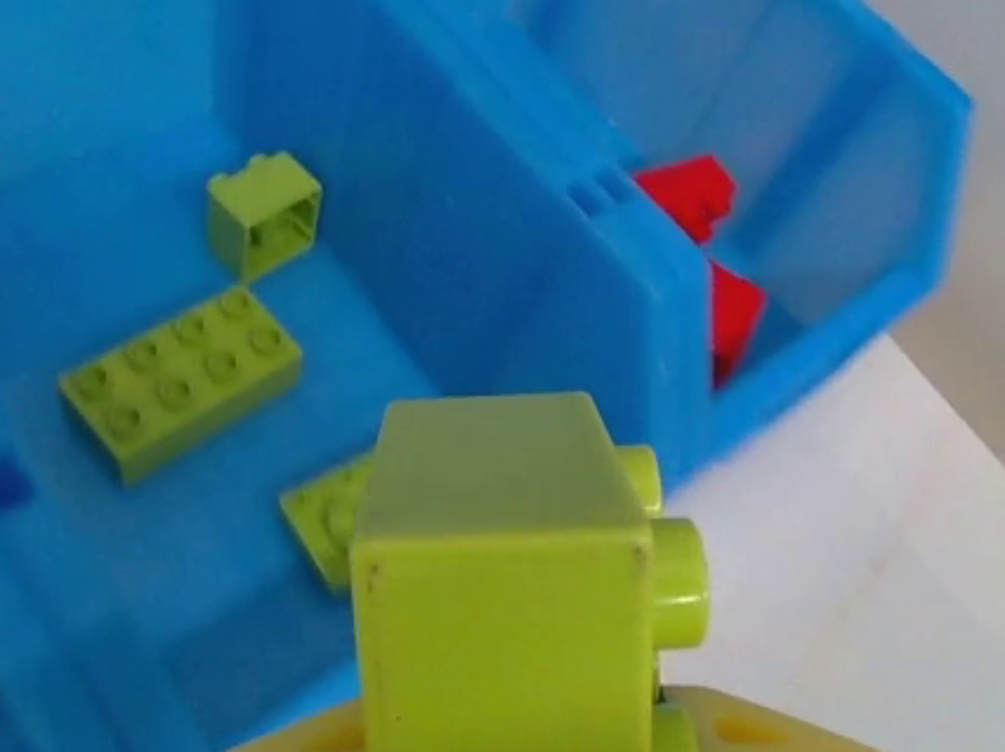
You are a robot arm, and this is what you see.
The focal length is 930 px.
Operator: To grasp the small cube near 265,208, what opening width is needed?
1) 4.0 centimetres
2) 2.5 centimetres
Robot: 1) 4.0 centimetres
